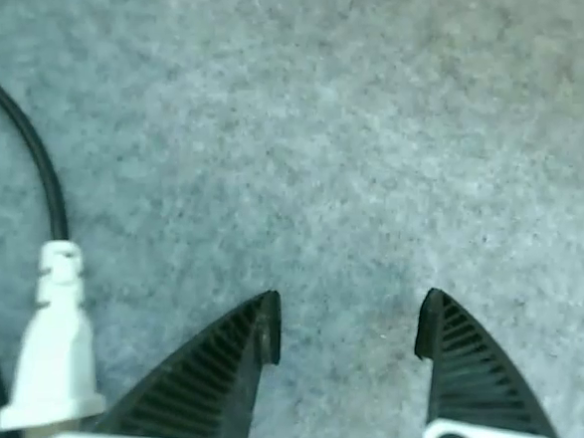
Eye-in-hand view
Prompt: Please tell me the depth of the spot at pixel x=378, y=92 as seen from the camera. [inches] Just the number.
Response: 6.2

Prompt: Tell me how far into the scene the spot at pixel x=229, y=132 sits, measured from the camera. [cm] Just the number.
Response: 14.3

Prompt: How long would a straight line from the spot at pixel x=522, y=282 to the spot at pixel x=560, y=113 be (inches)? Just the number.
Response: 2.8

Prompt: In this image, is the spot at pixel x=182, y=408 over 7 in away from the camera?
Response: no

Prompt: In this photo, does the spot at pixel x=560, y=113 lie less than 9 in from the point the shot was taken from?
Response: yes

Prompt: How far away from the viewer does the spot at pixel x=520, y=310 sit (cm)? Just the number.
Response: 15.4

